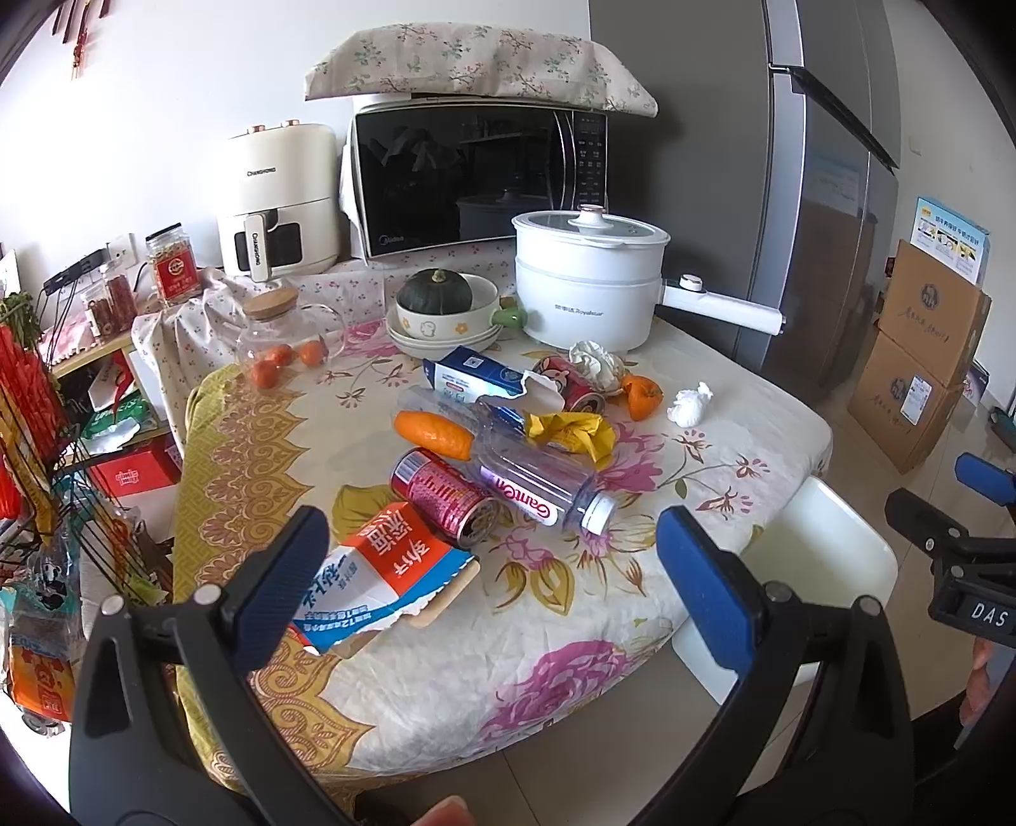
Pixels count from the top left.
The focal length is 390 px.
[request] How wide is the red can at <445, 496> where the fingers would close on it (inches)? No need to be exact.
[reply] 2
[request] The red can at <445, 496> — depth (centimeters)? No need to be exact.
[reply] 29
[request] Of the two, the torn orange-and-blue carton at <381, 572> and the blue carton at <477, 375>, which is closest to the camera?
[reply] torn orange-and-blue carton
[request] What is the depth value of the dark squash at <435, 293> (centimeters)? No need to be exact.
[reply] 50
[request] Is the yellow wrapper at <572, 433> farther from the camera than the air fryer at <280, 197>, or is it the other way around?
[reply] air fryer
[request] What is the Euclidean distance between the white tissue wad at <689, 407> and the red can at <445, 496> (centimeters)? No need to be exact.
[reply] 29
